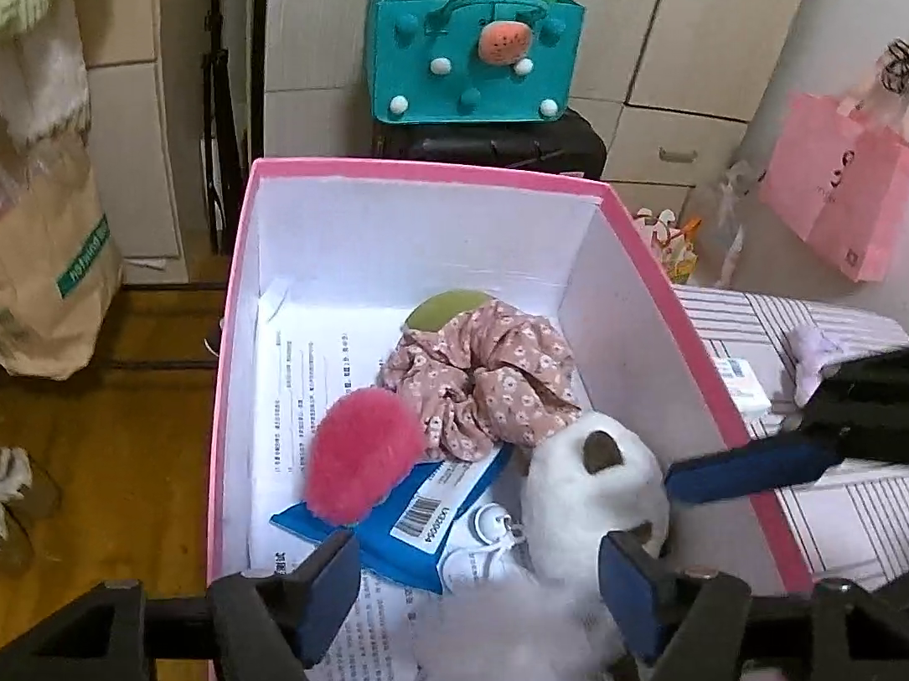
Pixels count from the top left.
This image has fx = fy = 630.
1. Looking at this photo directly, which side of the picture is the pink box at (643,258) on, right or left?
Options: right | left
right
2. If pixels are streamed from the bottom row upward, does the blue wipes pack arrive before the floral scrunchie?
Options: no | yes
yes
